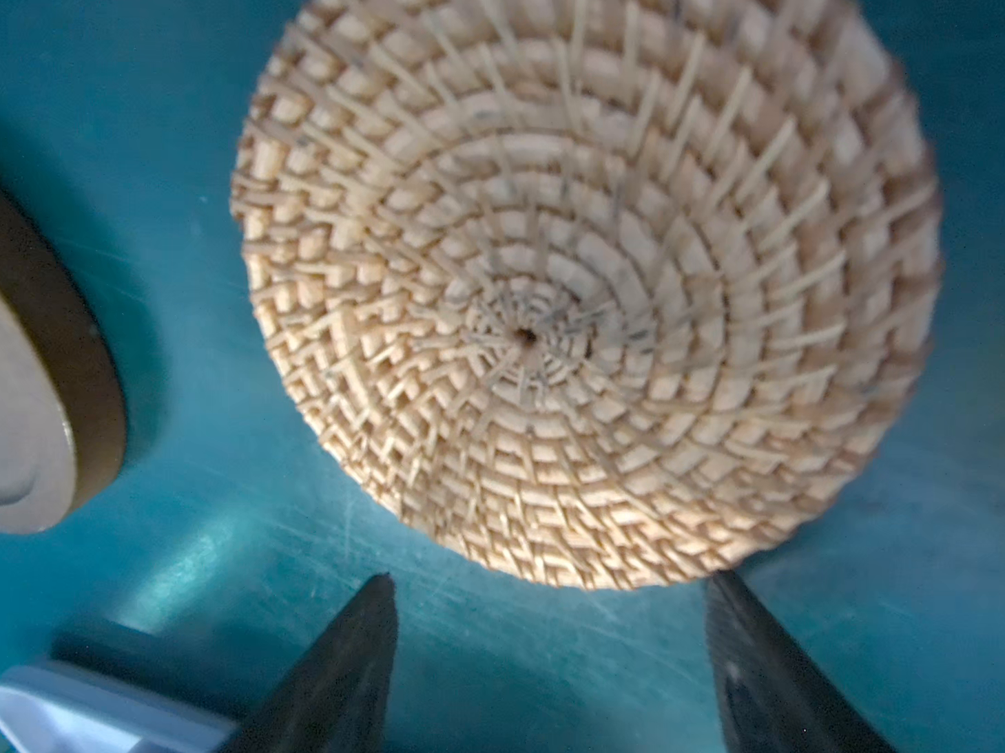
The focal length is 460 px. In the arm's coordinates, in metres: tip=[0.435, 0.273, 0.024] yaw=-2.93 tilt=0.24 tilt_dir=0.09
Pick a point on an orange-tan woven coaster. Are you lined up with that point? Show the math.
Orange-tan woven coaster: pixel (583, 274)
Where the gripper would land: (535, 591)
Error right in the image ≈ 0.008 m
Error up in the image ≈ 0.064 m
Image right, in the arm's axes = (cos(yaw), sin(yaw)) = (cos(-2.93), sin(-2.93)) = (-0.978, -0.210)
Image up, in the arm's axes = (-sin(yaw), cos(yaw)) = (0.210, -0.978)
Move = error right × image right + error up × image up = 0.008 × (-0.978, -0.210) + 0.064 × (0.210, -0.978) = (0.006, -0.064) m
New position = tip + move = (0.435, 0.273) + (0.006, -0.064) = (0.441, 0.209) m
Distance to move = √(0.006² + (-0.064)²) = 0.064 m
Lined up (within 0.02 m)? 0.064 ≥ 0.02, so no
